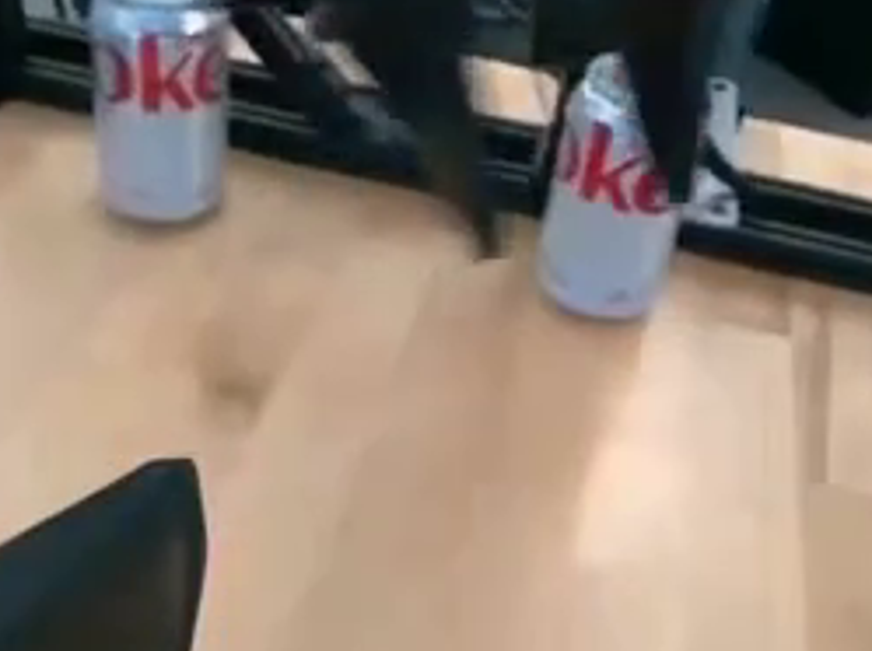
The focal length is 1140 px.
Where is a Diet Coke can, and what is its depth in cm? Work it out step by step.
Pixel: (159, 15)
Edge pixels: (96, 89), (225, 89)
Apparent span = 225 - 96 = 129 px
Actual span ~ 6.1 cm
Depth = focal length * actual span / apparent span = 1140 * 6.1 / 129 = 53.9 cm
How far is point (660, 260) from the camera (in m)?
0.562
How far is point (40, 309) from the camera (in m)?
0.525
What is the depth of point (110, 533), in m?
0.087
